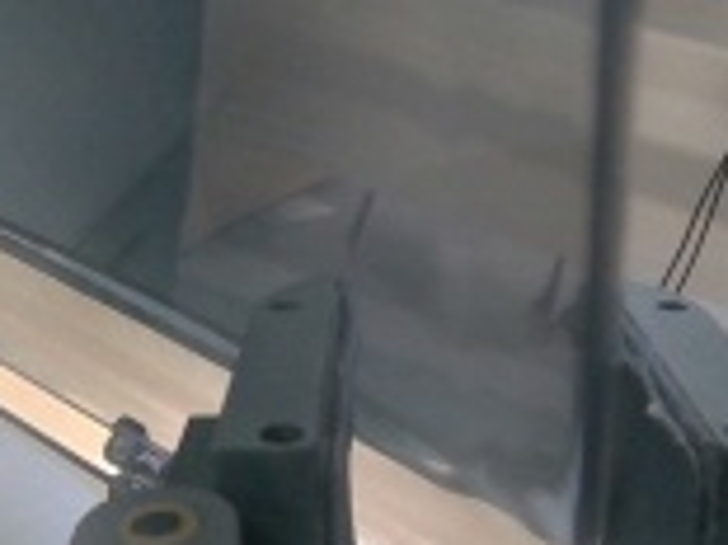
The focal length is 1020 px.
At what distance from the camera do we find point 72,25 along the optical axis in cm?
13.0

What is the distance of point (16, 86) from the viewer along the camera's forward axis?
0.490 feet

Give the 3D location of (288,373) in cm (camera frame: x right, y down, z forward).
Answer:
(-0.6, 0.8, 8.4)

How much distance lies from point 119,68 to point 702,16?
1.196 metres

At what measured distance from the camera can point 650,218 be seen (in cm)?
133.6

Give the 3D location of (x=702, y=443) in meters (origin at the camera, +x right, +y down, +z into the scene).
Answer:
(0.024, 0.012, 0.072)

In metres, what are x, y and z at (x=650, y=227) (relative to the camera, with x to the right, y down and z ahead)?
(0.378, -0.058, 1.342)

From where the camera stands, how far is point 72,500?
166 millimetres

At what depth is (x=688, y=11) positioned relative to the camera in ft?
3.986

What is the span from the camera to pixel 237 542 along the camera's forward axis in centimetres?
6.6

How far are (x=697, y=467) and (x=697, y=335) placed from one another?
0.019 metres

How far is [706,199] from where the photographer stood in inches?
50.50

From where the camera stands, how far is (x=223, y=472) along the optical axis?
0.073m

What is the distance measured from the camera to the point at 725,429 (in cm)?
7.2
